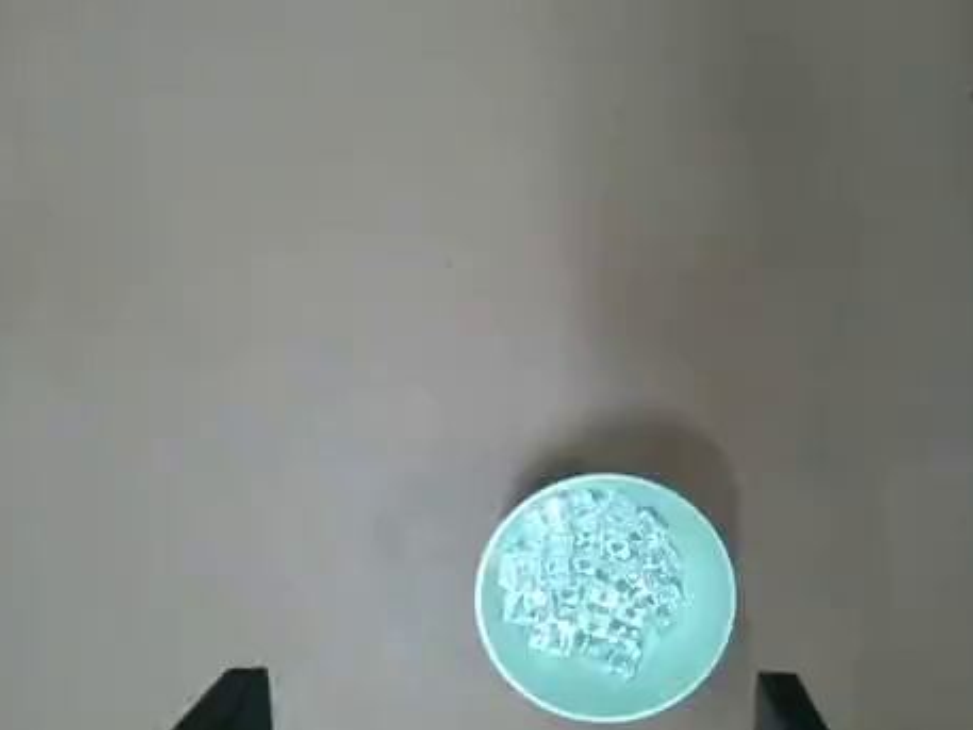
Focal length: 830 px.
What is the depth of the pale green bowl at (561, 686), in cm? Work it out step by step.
Actual size: about 13.5 cm
Edge pixels: (475, 599), (735, 599)
Apparent size = 735 - 475 = 260 px
Distance from the camera = focal length * actual size / apparent size = 830 * 13.5 / 260 = 43.1 cm
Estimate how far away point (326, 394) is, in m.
0.470
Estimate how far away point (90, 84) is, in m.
0.449
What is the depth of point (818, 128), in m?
0.446
